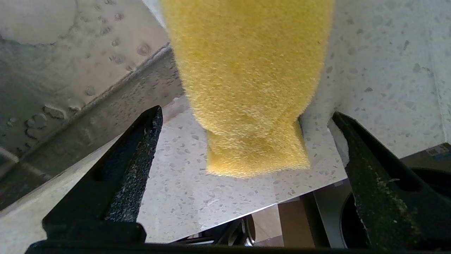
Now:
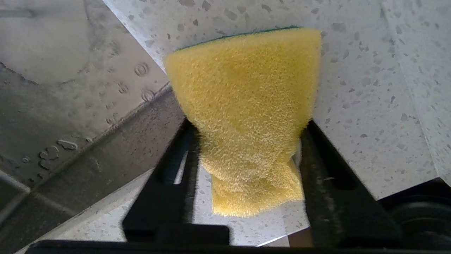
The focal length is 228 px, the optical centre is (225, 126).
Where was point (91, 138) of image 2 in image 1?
[80, 106]
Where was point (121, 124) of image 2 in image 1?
[110, 92]
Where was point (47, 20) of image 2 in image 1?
out of view
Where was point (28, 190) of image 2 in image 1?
[16, 160]
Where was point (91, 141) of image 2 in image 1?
[80, 110]
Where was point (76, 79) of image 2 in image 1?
[61, 40]
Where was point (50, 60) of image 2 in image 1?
[33, 19]
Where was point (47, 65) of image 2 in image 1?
[30, 24]
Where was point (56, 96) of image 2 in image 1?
[40, 59]
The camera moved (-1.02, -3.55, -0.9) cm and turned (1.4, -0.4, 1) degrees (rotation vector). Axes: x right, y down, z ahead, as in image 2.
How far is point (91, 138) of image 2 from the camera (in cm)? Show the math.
In image 1: (80, 106)
Lens distortion: small
Without the rotation = (80, 106) rotated by (-1.4, 0.4, -1) degrees = (82, 114)
Shift in y = 114 − 138 = -24 px
Pixels from centre = 114 − 126 = -12 px
Depth = (focal length × move down − pixels from centre × move ahead) ÷ shift = (228 × (-3.55) − (-12) × (-0.9)) ÷ (-24) = (-809.4 − 10.8) ÷ (-24) = -820.2 ÷ (-24) = 34.2 cm
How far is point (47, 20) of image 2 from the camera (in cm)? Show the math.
In image 1: out of view, so can't triangulate
Estimated depth ≈ 27.1 cm
